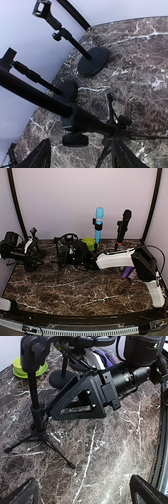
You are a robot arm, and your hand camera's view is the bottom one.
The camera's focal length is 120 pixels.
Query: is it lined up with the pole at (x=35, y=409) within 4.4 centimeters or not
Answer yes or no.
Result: no
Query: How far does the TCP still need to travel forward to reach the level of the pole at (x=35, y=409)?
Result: 11.5 centimeters
